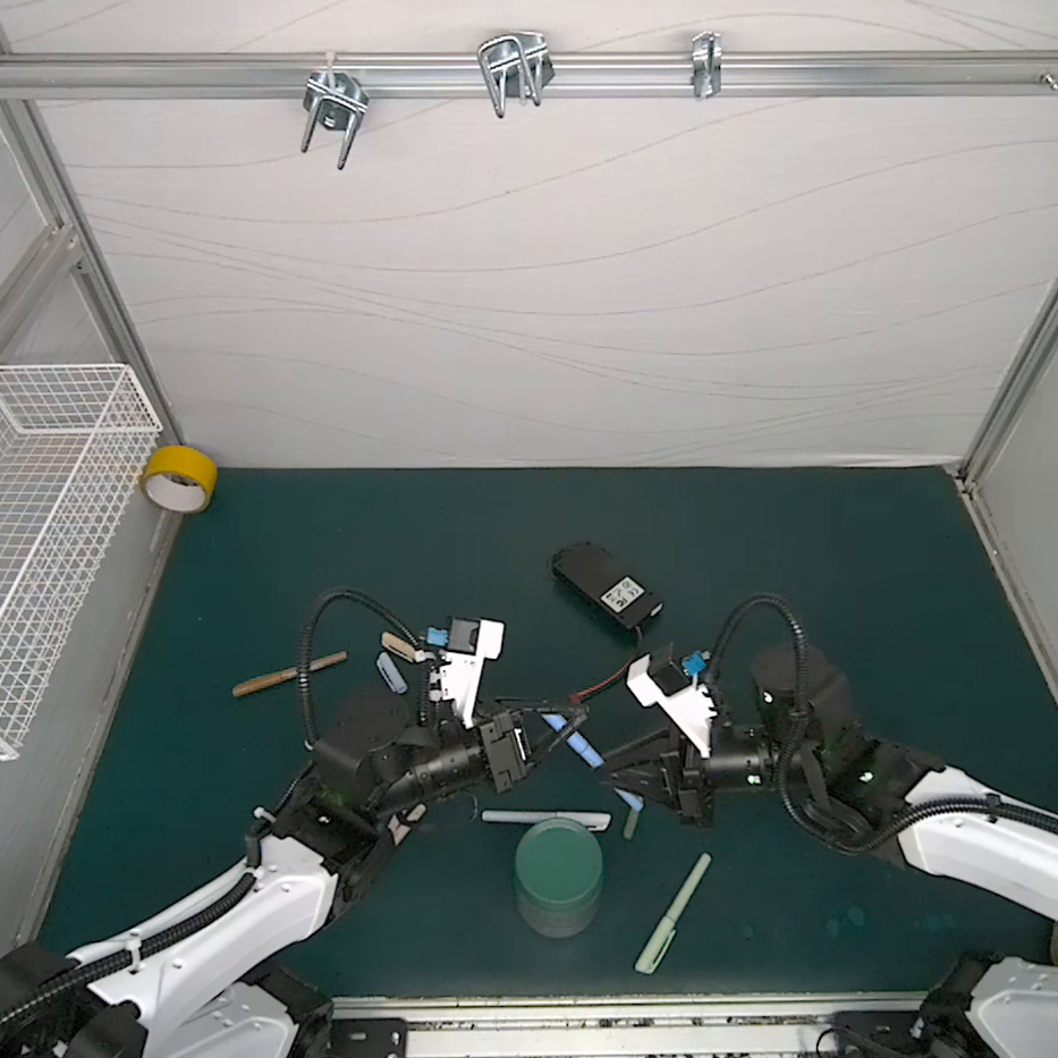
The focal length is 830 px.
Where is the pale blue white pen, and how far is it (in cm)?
(598, 821), 89.1 cm
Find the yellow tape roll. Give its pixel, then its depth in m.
(174, 482), 1.229 m
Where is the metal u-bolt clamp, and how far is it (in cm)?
(344, 101), 81.4 cm
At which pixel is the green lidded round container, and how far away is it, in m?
(559, 864), 0.765 m
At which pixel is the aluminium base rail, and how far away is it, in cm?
(753, 1051), 77.1 cm
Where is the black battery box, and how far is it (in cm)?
(586, 569), 110.4 cm
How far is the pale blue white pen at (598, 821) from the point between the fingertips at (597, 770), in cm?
16.8
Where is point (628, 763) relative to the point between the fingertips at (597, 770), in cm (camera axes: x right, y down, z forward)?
2.6, -1.4, -3.0
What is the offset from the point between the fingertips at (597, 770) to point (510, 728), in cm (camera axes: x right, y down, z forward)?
-7.5, -5.1, -5.8
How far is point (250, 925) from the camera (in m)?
0.526
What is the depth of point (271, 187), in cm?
92.7
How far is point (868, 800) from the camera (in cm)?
61.0
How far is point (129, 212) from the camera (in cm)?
95.9
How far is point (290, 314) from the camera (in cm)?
105.7
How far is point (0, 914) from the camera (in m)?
0.839
